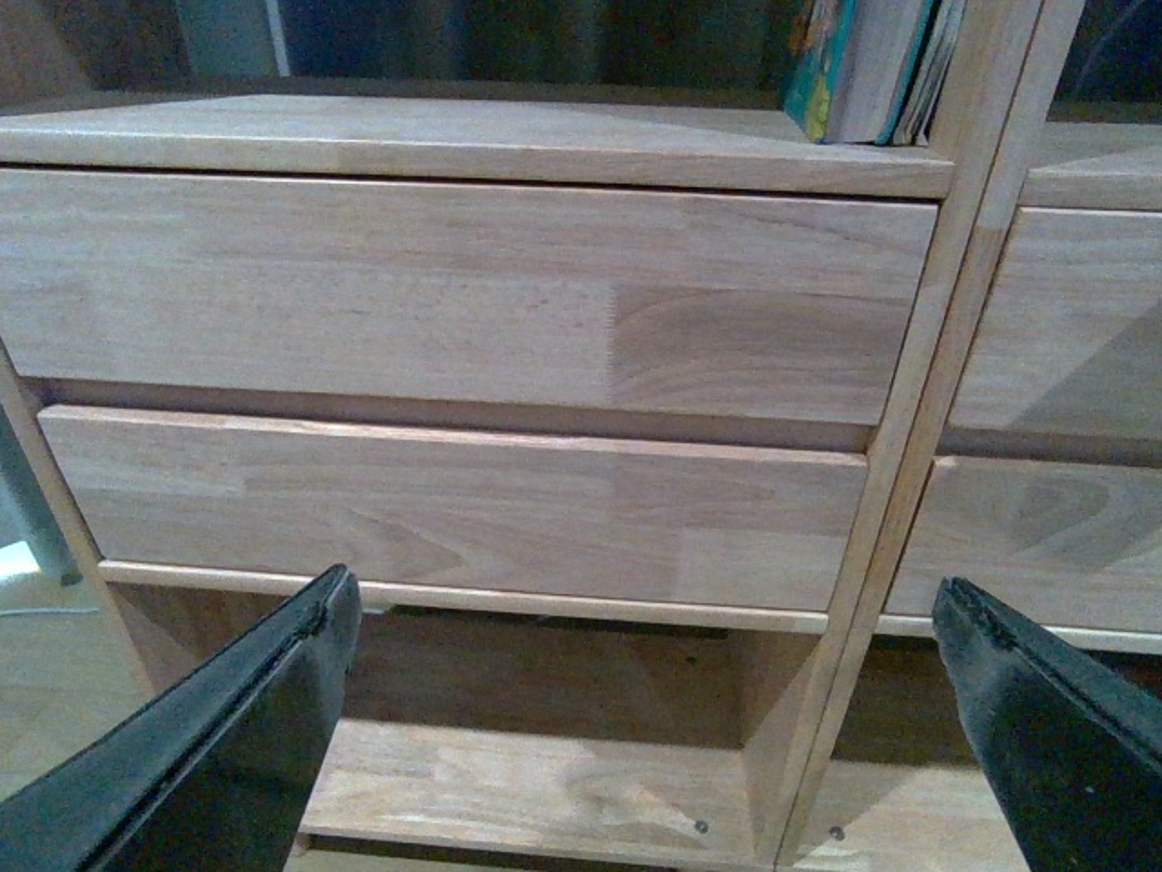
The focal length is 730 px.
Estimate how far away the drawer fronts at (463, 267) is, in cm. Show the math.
Actual size ≈ 12.9 cm
Opposite edges: (458, 405), (467, 187)
Size in pixels = √((467 - 458)² + (405 - 187)²) = 218 px
Depth = focal length × actual size / size in pixels = 730 × 12.9 / 218 = 43.2 cm
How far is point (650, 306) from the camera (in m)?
0.398
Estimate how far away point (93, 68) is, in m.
0.519
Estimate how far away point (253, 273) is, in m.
0.407
